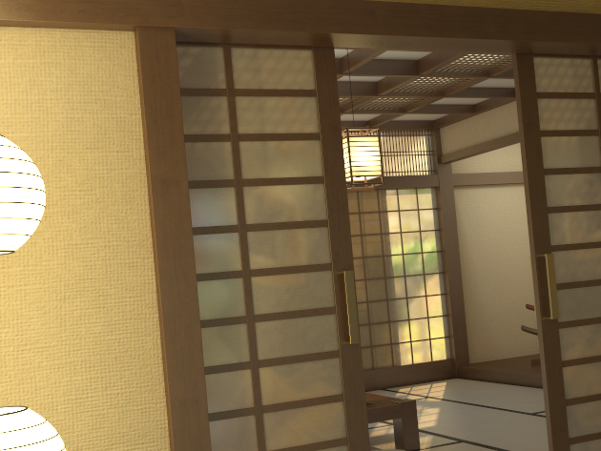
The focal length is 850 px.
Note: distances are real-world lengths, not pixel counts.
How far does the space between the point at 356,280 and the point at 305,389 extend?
237 inches

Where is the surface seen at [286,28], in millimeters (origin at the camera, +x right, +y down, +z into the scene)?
(-53, -757, 3293)

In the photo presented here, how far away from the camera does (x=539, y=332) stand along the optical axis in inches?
153

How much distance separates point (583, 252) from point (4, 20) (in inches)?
107

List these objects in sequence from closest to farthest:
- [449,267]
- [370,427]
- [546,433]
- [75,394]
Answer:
[75,394]
[546,433]
[370,427]
[449,267]

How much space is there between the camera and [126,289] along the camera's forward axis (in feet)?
9.89

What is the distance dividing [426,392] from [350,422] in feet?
17.9

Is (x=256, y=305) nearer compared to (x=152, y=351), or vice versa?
(x=152, y=351)

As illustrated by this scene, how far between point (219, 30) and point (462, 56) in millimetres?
4061

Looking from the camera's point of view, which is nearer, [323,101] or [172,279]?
[172,279]

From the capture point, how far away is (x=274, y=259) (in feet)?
11.1

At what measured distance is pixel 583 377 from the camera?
3959mm

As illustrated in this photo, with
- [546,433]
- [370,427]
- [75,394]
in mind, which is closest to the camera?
[75,394]

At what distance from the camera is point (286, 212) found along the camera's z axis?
11.3 ft

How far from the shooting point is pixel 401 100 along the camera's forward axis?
27.5 ft

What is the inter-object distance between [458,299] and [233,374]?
683cm

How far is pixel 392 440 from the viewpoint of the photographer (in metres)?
6.31

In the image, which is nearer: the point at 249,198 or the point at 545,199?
the point at 249,198

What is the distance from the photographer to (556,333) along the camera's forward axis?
391 centimetres

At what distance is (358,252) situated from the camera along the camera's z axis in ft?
30.9

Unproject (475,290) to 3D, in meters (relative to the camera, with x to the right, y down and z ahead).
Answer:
(2.07, 0.77, 9.98)

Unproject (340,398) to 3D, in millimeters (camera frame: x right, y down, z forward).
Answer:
(163, 709, 3444)

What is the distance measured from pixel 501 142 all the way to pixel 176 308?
640 cm
